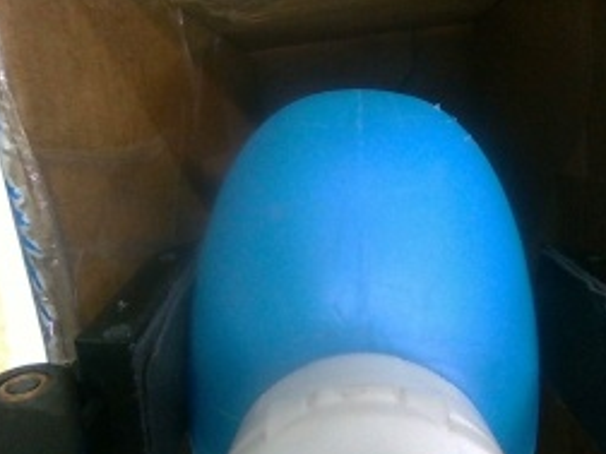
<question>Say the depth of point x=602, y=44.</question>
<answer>Approximately 105mm.</answer>
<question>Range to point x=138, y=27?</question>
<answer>Approximately 108mm.</answer>
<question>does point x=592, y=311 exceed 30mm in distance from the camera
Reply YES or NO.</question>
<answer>YES.</answer>
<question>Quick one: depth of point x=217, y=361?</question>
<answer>Approximately 77mm.</answer>
